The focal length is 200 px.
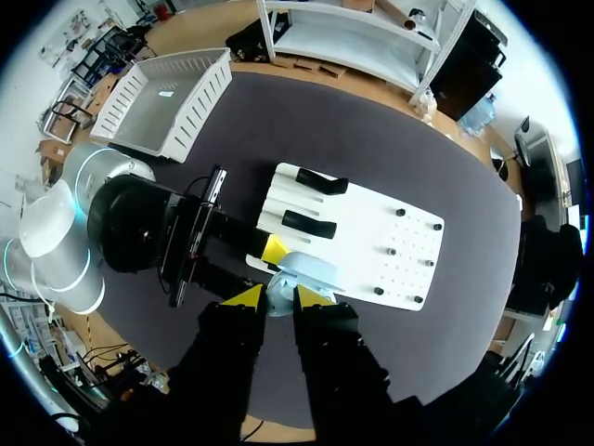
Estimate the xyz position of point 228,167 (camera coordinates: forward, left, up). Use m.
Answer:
(0.302, 0.091, 0.079)

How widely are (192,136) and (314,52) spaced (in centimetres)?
128.9

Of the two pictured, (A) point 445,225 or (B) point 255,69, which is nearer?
(A) point 445,225

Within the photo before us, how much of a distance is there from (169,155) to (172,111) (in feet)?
0.530

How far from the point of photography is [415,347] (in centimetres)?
23.5

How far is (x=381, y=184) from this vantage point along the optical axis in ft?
0.915

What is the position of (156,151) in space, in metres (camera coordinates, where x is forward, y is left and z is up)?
(0.234, 0.191, 0.096)

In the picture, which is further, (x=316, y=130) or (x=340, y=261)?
(x=316, y=130)

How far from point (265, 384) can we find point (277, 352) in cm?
8.2

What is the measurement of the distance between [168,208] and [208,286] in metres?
0.072

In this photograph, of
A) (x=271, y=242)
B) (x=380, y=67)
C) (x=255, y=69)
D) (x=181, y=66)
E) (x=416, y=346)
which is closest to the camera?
(x=271, y=242)

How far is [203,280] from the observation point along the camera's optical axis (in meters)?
0.150

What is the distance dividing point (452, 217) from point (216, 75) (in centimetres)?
50.3

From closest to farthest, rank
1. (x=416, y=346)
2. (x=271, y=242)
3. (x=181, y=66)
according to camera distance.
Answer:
1. (x=271, y=242)
2. (x=416, y=346)
3. (x=181, y=66)

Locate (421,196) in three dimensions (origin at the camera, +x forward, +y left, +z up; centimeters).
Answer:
(27.1, -22.9, 3.4)

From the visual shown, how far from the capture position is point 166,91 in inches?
13.70

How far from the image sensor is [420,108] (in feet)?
3.289

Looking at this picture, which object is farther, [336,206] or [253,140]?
[253,140]

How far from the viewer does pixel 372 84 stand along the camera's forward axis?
111.2cm

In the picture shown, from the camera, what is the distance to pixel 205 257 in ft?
0.538

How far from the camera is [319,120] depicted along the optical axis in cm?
30.1

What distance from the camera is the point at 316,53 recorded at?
1.011m

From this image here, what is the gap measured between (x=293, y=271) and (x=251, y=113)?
0.299 meters
